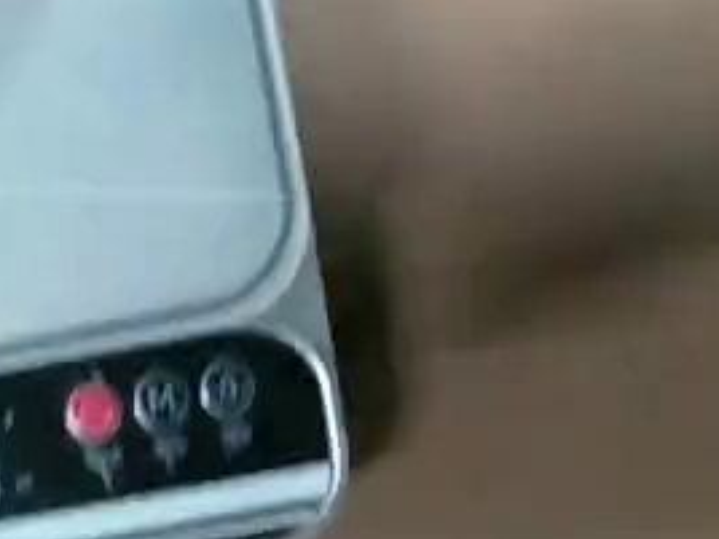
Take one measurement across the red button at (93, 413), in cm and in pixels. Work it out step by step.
True size ≈ 1.5 cm
Edges: (93, 379), (93, 446)
Apparent size = 446 - 379 = 67 px
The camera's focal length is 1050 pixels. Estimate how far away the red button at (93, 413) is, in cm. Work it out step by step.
Distance = focal length · true size / apparent size = 1050 · 1.5 / 67 = 23.5 cm
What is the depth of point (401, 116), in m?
0.243
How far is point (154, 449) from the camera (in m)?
0.228
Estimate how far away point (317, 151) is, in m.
0.243
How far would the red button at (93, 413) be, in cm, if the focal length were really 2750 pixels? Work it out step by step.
Distance = focal length · true size / apparent size = 2750 · 1.5 / 67 = 61.6 cm
